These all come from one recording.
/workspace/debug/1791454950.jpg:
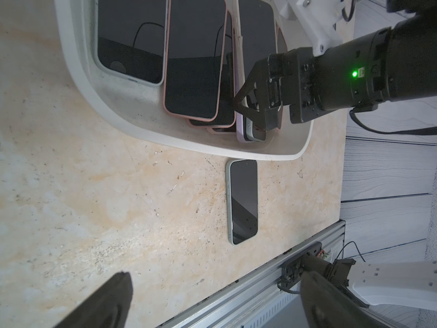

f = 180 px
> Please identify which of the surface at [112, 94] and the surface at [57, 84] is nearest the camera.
surface at [57, 84]
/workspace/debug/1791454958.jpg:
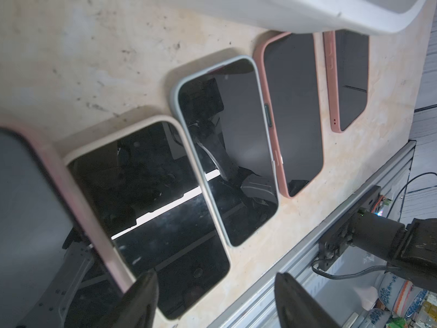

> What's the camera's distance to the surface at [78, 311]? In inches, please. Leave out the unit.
4.2
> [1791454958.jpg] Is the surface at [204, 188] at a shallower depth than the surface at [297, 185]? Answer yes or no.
yes
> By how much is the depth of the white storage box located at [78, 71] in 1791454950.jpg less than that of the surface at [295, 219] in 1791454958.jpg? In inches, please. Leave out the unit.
4.7
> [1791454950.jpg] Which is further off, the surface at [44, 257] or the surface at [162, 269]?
surface at [162, 269]
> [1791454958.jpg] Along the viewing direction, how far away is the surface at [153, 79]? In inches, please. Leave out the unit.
4.5
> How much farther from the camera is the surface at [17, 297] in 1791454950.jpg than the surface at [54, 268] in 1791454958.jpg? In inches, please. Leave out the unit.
2.5
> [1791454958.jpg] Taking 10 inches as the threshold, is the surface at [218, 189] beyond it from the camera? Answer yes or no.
no
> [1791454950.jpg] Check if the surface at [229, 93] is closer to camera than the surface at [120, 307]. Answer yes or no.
no
